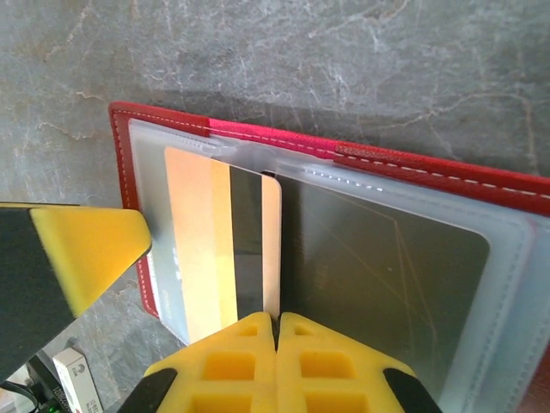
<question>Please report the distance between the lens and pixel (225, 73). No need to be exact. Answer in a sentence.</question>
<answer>The depth is 4 inches.</answer>
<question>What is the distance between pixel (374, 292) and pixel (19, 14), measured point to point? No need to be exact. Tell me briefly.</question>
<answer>About 9 inches, straight-line.</answer>
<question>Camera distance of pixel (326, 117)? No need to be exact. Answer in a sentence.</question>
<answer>It's roughly 3 inches from the lens.</answer>
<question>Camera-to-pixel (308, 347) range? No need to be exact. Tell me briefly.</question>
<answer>About 3 inches.</answer>
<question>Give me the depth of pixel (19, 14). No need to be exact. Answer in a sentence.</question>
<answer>It's roughly 7 inches from the lens.</answer>
